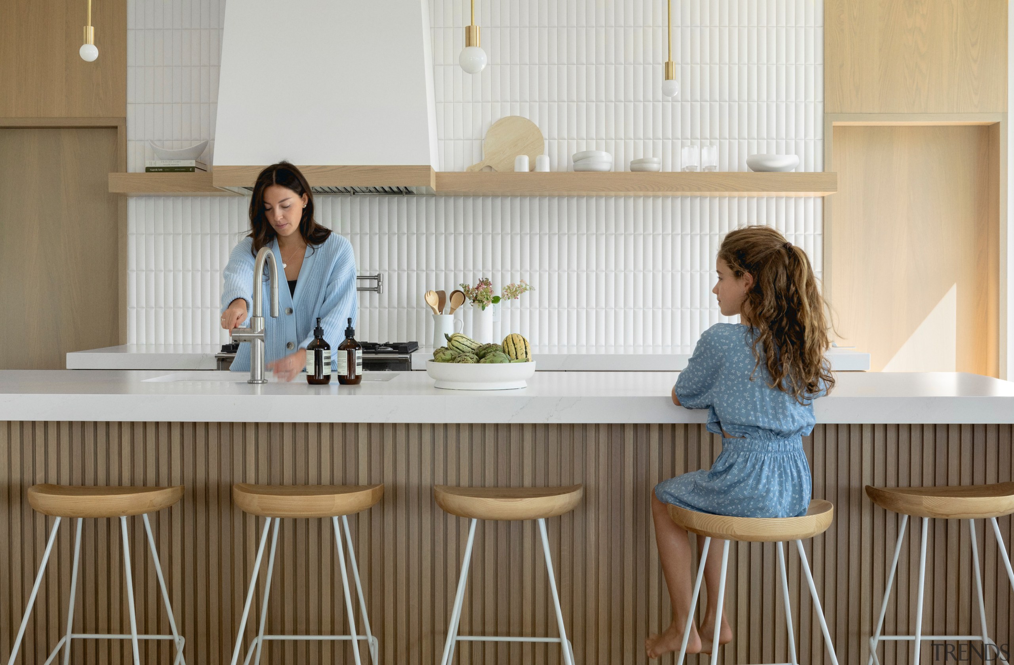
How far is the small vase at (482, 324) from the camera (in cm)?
378.5
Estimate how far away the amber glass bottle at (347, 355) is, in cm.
198.3
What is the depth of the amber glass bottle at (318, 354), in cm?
200.2
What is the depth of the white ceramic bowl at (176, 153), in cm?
372.9
